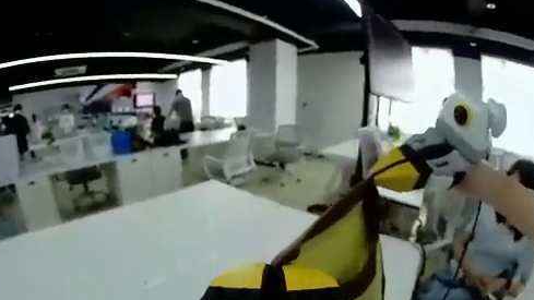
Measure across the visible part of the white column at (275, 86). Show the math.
Physical span ~ 101.8 cm
Edges: (248, 86), (296, 86)
Apparent span = 296 - 248 = 48 px
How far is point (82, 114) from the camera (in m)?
5.539
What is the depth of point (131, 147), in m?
2.213
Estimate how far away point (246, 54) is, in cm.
572.6
